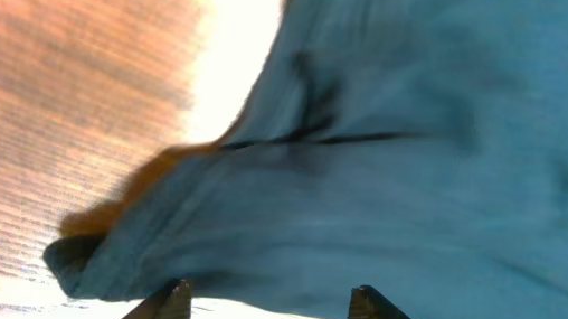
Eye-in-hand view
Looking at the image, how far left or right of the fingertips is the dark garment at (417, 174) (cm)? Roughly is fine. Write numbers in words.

Right by seven centimetres

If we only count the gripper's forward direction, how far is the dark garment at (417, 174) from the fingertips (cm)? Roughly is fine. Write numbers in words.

Eight centimetres

